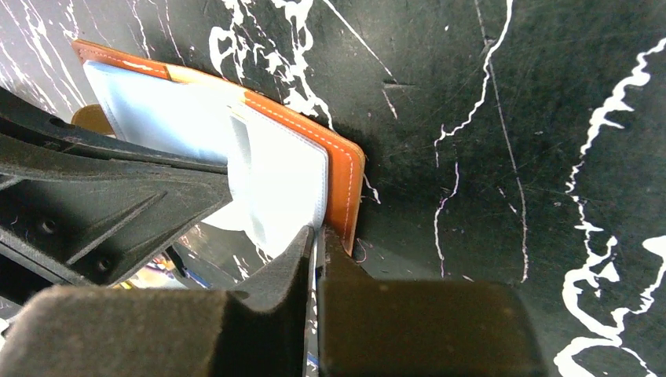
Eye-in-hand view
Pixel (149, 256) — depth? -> approximately 16.3 cm
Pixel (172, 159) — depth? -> approximately 16.0 cm
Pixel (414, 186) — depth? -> approximately 11.5 cm
